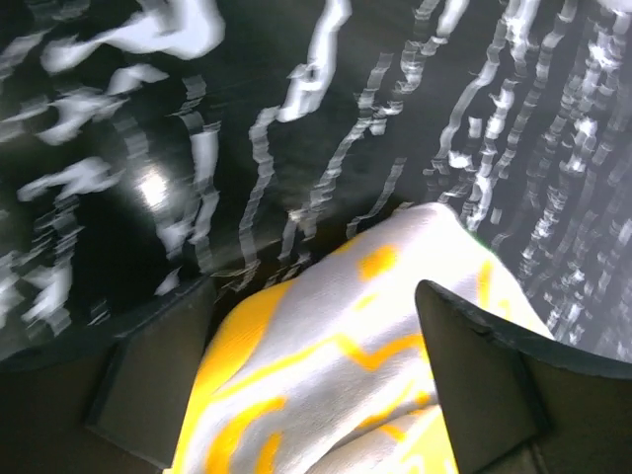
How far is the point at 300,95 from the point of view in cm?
15.0

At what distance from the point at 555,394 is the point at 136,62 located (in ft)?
0.442

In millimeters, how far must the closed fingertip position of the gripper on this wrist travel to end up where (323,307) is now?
19

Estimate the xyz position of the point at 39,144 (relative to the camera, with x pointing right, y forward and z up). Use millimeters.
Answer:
(-80, 109, 27)

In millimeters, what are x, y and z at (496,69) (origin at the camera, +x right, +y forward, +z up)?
(99, 212, 95)

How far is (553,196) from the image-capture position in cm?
29.4

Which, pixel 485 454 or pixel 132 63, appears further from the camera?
pixel 132 63

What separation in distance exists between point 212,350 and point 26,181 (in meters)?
0.084

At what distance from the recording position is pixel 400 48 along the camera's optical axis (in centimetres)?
17.1

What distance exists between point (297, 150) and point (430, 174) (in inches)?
3.33

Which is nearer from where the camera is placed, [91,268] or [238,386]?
[91,268]

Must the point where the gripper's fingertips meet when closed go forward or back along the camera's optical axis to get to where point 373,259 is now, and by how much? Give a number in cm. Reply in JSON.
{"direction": "forward", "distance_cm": 2.9}

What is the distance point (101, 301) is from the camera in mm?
131

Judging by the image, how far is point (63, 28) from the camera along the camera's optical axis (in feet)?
0.342

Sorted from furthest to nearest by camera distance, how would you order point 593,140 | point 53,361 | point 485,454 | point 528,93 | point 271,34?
1. point 593,140
2. point 528,93
3. point 271,34
4. point 485,454
5. point 53,361

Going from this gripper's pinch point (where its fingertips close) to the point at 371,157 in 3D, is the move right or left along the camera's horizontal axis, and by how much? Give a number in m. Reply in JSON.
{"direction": "right", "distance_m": 0.027}

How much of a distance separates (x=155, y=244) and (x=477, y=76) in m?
0.182

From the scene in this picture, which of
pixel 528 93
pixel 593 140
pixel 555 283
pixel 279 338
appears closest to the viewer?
pixel 279 338

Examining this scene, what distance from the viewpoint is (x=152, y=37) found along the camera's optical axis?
116 mm

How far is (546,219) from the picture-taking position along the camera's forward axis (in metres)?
0.300

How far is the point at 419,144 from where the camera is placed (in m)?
0.195

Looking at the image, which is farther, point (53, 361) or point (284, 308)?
point (284, 308)

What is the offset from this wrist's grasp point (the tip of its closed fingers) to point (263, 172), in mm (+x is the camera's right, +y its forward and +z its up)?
(-19, 2, 46)

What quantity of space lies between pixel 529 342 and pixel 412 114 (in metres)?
0.131

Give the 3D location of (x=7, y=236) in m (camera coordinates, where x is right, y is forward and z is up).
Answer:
(-0.090, 0.111, 0.001)

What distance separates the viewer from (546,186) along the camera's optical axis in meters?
0.283
